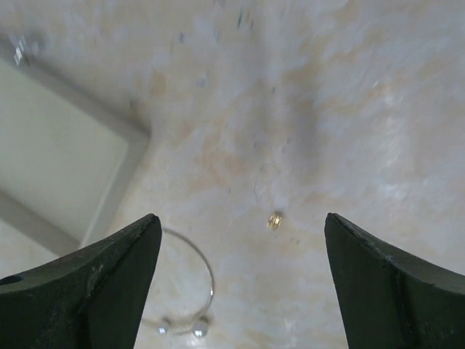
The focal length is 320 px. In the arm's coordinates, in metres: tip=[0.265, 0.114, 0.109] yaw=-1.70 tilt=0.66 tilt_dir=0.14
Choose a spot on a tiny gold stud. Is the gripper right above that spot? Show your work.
Tiny gold stud: at (275, 219)
Where the gripper would land: (270, 173)
Offset right in the picture ≈ 0.004 m
Offset up in the picture ≈ -0.038 m
Picture right, in the arm's axes = (cos(yaw), sin(yaw)) = (cos(-1.70), sin(-1.70)) = (-0.129, -0.992)
Picture up, in the arm's axes = (-sin(yaw), cos(yaw)) = (0.992, -0.129)
Move = offset right × picture right + offset up × picture up = 0.004 × (-0.129, -0.992) + (-0.038) × (0.992, -0.129) = (-0.038, 0.001) m
Goal = tip + move = (0.265, 0.114) + (-0.038, 0.001) = (0.227, 0.115) m
Distance to move = √((-0.038)² + 0.001²) = 0.038 m
Lined up (within 0.02 m)? 0.038 ≥ 0.02, so no
